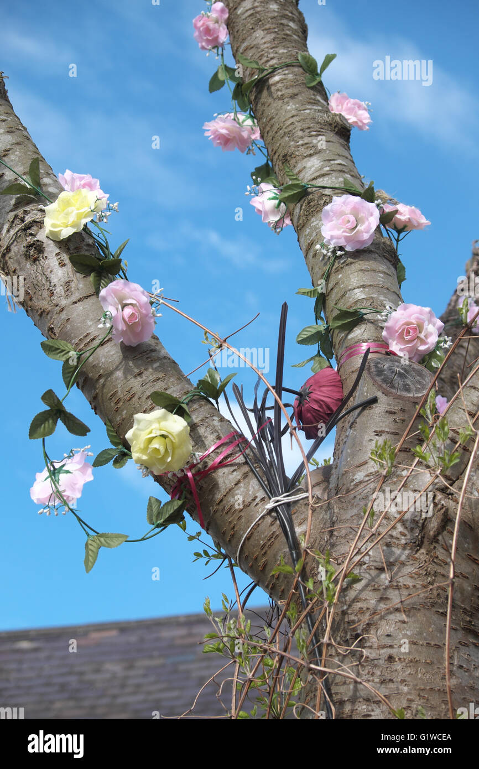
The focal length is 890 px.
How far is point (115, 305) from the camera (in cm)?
105.6
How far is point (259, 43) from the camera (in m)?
1.472
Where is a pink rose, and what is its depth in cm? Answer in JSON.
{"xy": [128, 311], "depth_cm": 105.2}
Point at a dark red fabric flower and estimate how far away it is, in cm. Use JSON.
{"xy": [317, 400], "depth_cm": 111.6}
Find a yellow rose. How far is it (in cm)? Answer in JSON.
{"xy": [160, 441], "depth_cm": 96.8}
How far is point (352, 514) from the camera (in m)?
0.949
